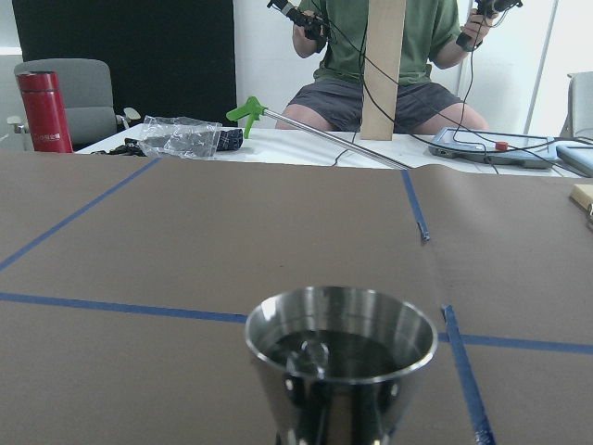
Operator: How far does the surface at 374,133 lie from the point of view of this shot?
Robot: Around 49.2 in.
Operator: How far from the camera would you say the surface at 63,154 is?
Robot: I'd say 29.0 in.
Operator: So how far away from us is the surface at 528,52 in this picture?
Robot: The surface at 528,52 sits about 91.4 in away.
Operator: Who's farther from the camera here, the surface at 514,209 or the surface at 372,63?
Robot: the surface at 372,63
